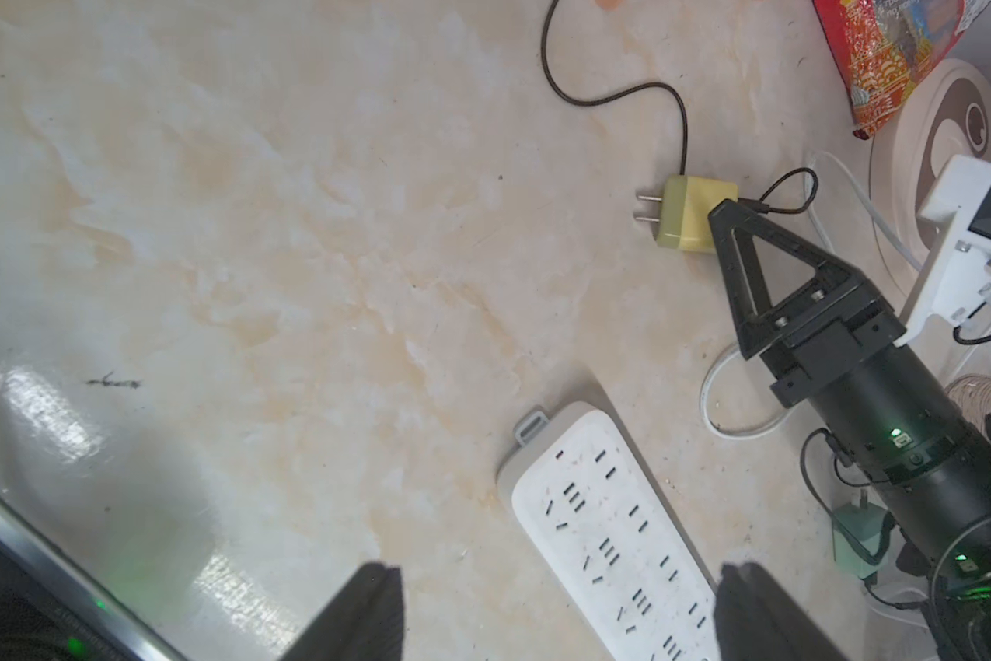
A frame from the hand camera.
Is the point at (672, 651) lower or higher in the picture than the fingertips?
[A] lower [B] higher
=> A
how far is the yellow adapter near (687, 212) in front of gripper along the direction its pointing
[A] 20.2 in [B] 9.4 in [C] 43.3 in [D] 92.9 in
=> B
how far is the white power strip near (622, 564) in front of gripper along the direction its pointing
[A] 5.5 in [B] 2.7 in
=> A
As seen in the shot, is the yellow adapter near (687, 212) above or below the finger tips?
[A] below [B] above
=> B
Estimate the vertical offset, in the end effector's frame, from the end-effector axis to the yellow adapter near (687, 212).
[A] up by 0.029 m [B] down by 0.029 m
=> B
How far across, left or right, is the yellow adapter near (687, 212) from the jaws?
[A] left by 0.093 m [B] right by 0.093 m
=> B
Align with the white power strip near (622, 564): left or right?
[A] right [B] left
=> A
